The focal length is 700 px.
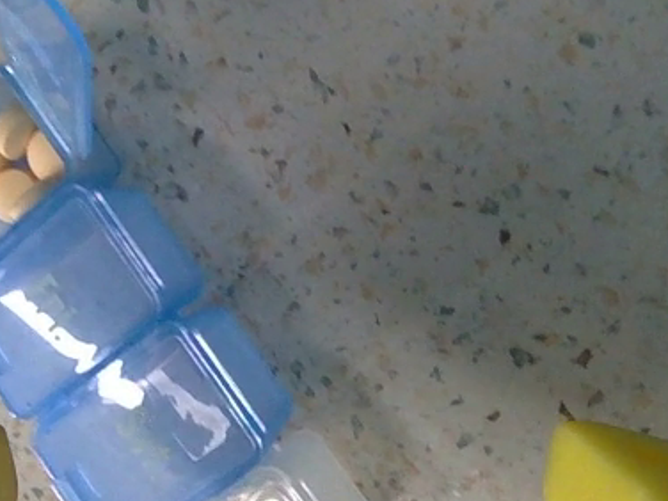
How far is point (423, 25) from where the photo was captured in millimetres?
122

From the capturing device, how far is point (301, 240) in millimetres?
131

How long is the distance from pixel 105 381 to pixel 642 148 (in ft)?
0.324

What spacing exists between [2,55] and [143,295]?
6.4 centimetres

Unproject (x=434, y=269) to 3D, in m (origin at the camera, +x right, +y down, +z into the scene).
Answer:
(0.018, 0.003, 0.127)

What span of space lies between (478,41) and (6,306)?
3.79 inches

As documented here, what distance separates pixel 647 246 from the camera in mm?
119

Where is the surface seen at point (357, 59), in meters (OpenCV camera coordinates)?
(0.004, -0.035, 0.125)

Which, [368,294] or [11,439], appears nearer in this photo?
[368,294]

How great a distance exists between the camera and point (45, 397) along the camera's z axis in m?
0.122

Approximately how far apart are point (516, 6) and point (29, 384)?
108 millimetres

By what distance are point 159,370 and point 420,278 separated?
1.92 inches

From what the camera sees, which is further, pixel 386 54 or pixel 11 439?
pixel 11 439

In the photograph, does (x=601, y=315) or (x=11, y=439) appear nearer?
(x=601, y=315)

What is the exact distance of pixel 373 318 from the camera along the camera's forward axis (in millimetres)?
130

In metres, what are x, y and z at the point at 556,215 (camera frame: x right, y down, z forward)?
(0.037, -0.006, 0.121)

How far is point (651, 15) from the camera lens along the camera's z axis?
11.4cm

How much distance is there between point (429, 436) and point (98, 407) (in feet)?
0.195

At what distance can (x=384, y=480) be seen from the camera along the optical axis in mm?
134

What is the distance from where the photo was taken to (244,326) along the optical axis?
135 mm

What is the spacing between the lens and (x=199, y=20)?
13.0 centimetres
